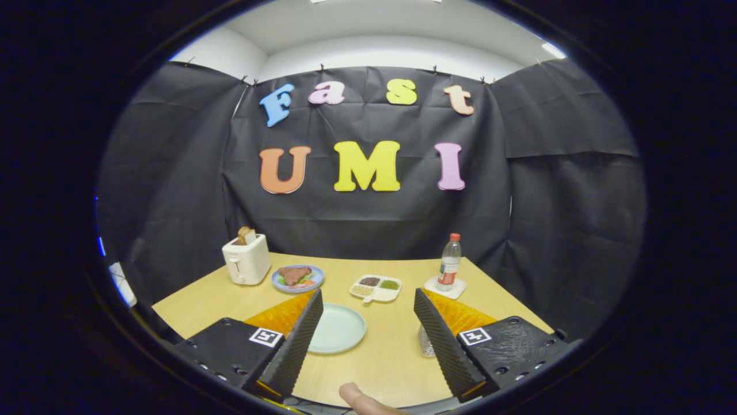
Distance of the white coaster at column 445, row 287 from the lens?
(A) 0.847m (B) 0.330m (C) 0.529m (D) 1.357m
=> (C) 0.529m
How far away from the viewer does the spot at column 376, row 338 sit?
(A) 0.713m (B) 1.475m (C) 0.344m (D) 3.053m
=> (C) 0.344m
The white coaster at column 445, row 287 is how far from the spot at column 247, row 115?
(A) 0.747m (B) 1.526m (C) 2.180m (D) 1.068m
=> (B) 1.526m
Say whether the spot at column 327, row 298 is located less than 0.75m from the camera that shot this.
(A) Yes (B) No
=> (A) Yes
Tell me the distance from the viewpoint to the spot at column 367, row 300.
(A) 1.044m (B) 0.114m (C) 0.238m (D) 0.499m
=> (D) 0.499m
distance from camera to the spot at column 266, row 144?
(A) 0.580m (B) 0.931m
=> (B) 0.931m
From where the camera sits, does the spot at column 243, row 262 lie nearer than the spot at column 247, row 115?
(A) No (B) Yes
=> (B) Yes
